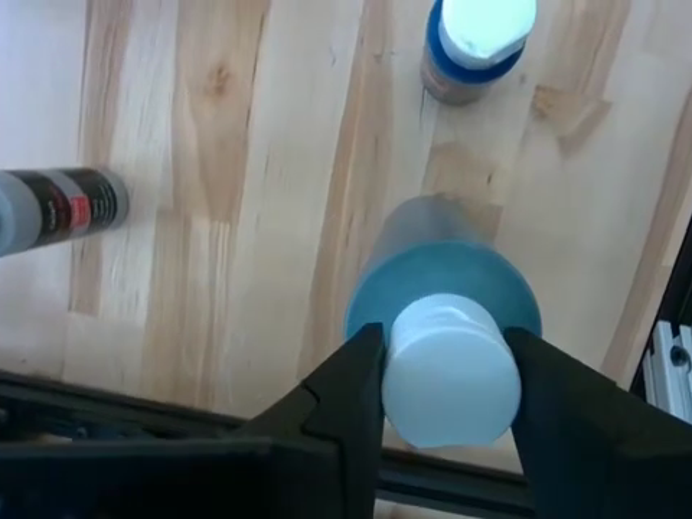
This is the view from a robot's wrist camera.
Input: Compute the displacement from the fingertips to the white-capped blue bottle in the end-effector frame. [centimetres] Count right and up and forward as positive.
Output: -0.1, 1.3, -0.8
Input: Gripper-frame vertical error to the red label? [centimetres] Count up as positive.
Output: 0.6
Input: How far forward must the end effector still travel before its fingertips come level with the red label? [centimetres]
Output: 10.5
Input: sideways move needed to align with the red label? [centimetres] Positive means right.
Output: -15.4
